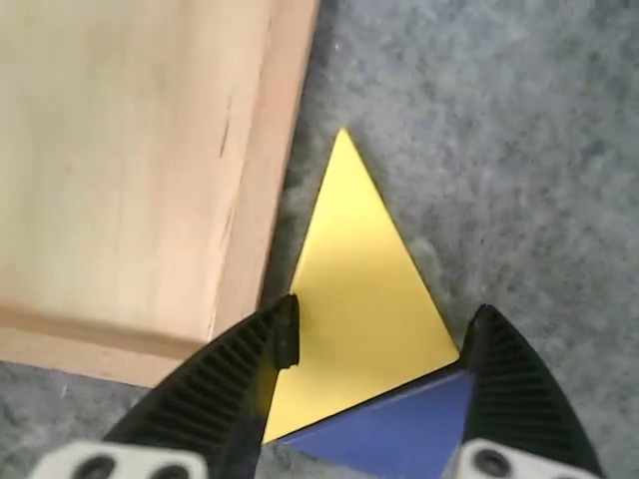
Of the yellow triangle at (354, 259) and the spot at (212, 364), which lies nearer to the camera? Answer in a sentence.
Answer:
Of the yellow triangle at (354, 259) and the spot at (212, 364), the lower depth value goes to the spot at (212, 364).
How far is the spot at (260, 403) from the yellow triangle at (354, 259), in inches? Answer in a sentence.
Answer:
As the crow flies, the spot at (260, 403) to the yellow triangle at (354, 259) is 1.7 in.
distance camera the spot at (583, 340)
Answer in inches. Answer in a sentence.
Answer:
In camera coordinates, the spot at (583, 340) has a depth of 5.2 in.
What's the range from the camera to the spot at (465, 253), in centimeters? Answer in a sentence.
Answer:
The estimated depth of the spot at (465, 253) from the camera is 12.4 cm.
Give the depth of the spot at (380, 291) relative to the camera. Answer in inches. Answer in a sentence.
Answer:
Relative to the camera, the spot at (380, 291) sits at a depth of 4.8 in.
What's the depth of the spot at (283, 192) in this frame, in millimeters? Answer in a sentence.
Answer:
In this image, the depth of the spot at (283, 192) is roughly 119 mm.
